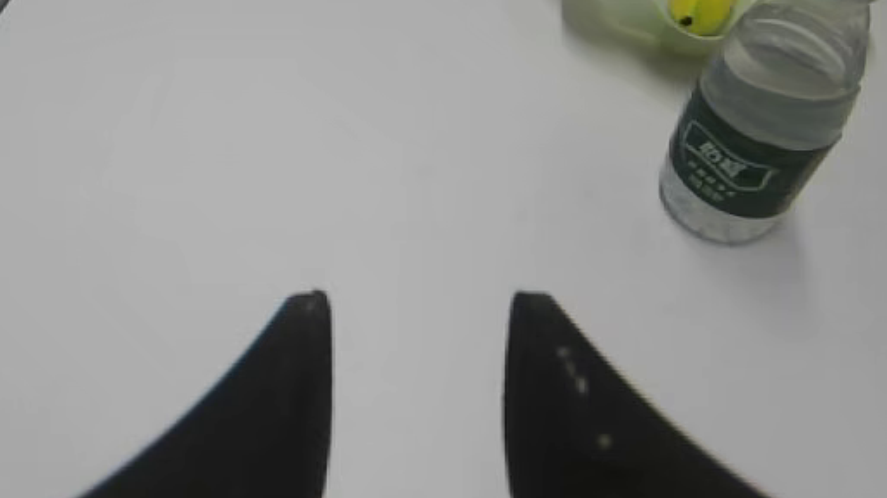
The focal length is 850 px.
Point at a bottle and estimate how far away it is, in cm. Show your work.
Position in the image: (765, 114)
Edge pixels: (726, 40), (846, 119)
Size in pixels = √((846 − 726)² + (119 − 40)²) = 144 px
Physical size ≈ 6.0 cm
Depth = focal length × physical size ÷ size in pixels = 850 × 6.0 ÷ 144 = 35.4 cm
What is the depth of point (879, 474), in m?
0.359
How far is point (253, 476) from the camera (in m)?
0.074
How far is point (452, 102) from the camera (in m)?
0.493
